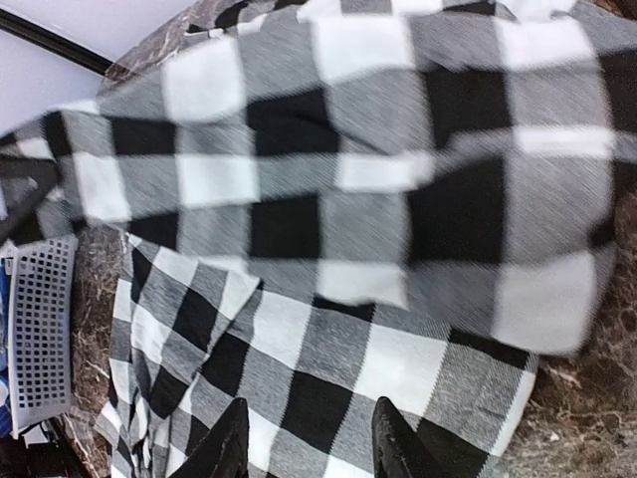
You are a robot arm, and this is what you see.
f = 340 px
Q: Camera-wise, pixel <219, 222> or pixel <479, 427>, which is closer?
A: pixel <479, 427>
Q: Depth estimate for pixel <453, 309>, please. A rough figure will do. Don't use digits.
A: one hundred seventeen millimetres
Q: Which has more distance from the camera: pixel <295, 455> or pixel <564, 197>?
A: pixel <295, 455>
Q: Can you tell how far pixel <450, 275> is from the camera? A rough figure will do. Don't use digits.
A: one hundred fourteen millimetres
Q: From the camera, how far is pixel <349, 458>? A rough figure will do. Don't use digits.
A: one hundred fifty-six millimetres
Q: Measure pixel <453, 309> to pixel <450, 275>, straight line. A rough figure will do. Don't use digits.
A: fourteen millimetres
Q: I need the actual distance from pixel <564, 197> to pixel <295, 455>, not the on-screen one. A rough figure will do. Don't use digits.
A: one hundred eighty-nine millimetres
